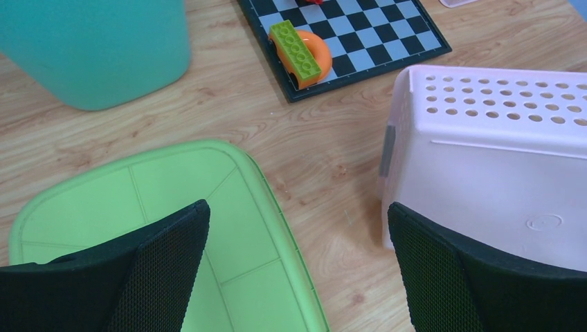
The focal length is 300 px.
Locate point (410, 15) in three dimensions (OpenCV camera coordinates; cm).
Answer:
(19.9, -27.3, 52.7)

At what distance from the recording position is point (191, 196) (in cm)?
30.7

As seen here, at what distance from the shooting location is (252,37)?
476 millimetres

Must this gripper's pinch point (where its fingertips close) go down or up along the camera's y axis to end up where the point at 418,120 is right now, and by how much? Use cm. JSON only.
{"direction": "up", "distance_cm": 5.6}

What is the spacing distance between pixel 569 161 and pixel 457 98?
8.7 centimetres

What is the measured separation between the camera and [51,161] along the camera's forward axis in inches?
14.35

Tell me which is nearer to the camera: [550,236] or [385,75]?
[550,236]

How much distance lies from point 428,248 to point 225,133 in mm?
355

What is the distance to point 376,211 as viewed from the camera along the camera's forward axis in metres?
0.420

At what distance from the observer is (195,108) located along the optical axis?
1.382 ft

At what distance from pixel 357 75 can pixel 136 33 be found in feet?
0.996

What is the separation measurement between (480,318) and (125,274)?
0.303ft

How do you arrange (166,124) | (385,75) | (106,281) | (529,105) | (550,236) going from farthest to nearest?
(385,75), (166,124), (550,236), (529,105), (106,281)

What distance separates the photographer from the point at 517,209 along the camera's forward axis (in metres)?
0.246

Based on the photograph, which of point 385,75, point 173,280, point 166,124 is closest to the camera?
point 173,280

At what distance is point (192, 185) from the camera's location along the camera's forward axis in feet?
1.018

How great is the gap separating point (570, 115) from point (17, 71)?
0.605 metres

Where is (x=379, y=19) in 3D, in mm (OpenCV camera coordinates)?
(139, -258, 511)

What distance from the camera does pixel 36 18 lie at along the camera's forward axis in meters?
0.241

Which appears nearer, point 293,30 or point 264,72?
point 293,30

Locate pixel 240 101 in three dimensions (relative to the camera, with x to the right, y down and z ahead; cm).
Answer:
(-8.5, -9.9, 43.7)

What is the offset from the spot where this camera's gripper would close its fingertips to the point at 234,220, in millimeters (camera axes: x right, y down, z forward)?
(-65, 35, 156)

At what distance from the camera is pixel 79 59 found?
297 millimetres

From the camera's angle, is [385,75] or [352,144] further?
[385,75]

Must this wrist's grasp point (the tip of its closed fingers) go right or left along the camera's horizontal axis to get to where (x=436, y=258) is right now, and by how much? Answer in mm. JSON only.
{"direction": "right", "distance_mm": 46}

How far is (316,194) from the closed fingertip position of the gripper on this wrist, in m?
0.265
